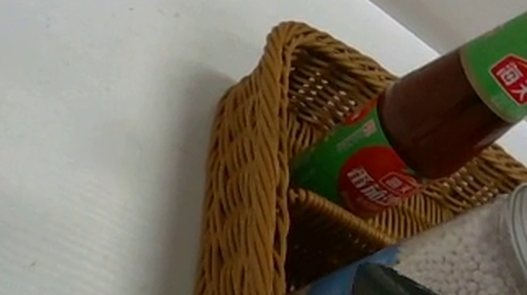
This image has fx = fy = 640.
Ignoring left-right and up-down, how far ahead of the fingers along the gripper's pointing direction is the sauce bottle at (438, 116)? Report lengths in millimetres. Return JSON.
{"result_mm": 128}

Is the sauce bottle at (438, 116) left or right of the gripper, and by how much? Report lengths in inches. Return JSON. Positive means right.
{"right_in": 4.6}

